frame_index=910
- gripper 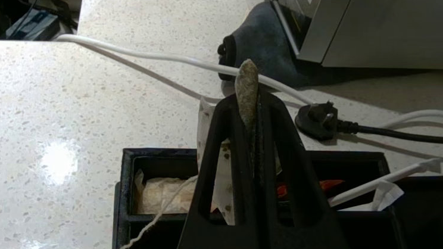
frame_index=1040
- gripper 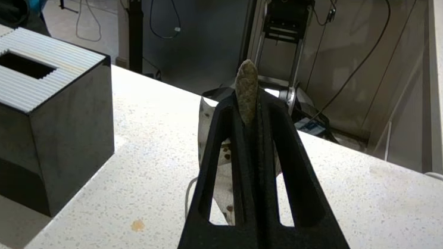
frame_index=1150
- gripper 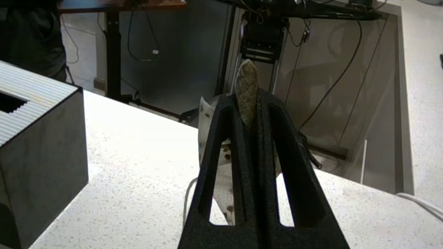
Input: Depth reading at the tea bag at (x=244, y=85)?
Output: 117mm
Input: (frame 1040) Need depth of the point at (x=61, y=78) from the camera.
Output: 402mm
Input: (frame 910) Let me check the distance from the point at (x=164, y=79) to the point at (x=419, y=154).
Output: 255mm
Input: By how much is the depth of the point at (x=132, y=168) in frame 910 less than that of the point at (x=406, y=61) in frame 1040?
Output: 1231mm
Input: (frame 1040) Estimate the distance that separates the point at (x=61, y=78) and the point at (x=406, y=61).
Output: 1357mm
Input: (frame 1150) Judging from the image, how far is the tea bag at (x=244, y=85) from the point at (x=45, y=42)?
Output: 1041mm
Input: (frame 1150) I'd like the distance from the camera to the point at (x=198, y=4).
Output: 1607mm
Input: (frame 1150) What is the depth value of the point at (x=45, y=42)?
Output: 1019mm
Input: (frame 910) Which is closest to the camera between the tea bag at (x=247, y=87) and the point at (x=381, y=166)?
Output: The tea bag at (x=247, y=87)
